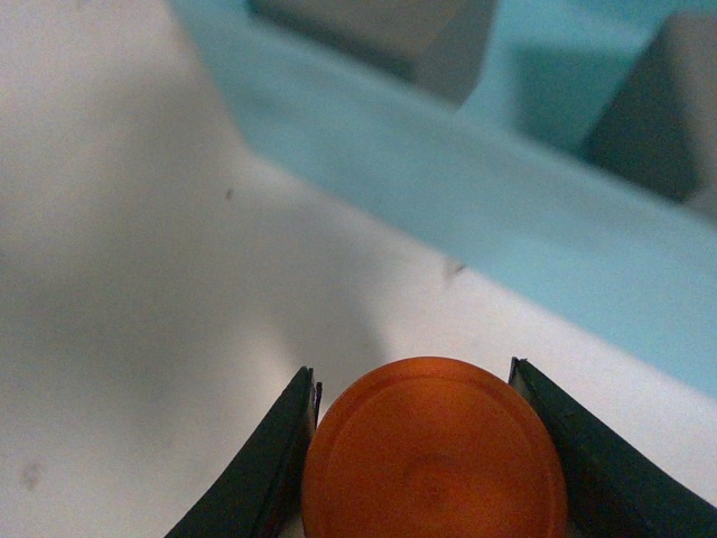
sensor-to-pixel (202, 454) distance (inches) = 7.9
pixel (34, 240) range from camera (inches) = 10.1
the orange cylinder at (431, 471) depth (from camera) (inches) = 2.9
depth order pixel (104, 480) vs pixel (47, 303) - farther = pixel (47, 303)
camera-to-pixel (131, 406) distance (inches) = 8.4
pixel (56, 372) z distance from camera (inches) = 8.7
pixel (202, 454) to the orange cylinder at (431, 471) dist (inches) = 6.3
